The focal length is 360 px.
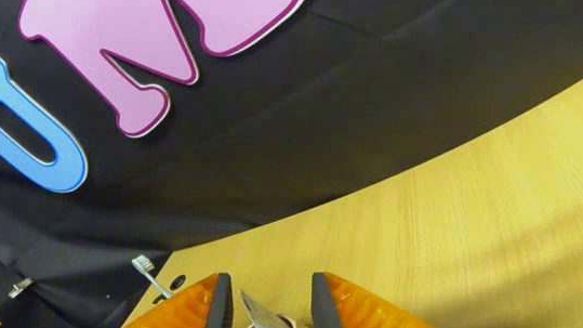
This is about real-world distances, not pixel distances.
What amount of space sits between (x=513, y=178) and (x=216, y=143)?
1.335 feet

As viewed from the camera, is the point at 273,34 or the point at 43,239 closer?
the point at 273,34

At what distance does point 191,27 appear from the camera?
363 mm

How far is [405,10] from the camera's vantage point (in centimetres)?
32.4

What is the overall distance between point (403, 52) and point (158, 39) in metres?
0.29

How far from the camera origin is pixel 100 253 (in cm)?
87.1

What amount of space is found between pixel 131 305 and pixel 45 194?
522mm

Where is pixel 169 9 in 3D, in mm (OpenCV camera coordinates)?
(-141, -201, 347)

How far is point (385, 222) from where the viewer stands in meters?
0.49

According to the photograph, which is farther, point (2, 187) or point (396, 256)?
point (2, 187)

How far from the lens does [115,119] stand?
1.564ft

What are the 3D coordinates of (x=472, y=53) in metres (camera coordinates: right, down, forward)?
(0.216, -0.138, 0.350)

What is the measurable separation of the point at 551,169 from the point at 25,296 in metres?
1.39

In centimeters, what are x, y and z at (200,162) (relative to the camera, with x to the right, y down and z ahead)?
(-14.2, 0.0, 53.1)

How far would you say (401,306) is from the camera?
0.35m

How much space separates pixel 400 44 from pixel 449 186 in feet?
0.75

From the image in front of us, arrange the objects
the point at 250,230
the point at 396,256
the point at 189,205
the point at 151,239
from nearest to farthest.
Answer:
the point at 396,256 → the point at 189,205 → the point at 250,230 → the point at 151,239

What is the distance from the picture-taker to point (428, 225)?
0.42 m

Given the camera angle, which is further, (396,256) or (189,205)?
(189,205)

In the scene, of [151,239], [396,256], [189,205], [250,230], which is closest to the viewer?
[396,256]

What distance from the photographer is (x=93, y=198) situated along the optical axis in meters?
0.68

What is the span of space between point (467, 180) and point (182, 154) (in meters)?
0.42

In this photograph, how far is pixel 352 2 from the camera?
326 millimetres
